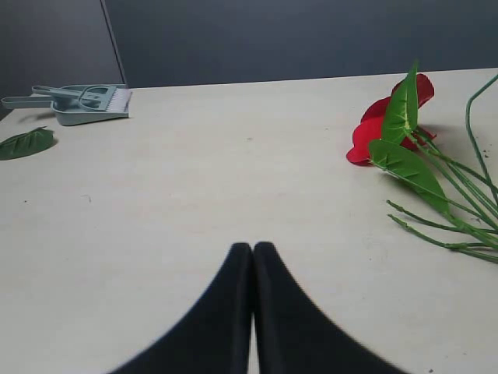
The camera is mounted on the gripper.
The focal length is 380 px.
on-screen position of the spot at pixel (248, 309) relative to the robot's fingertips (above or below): below
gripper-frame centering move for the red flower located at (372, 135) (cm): right: 13.9; down: 4.4
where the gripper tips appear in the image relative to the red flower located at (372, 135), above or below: below
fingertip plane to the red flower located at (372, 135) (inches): 12.5
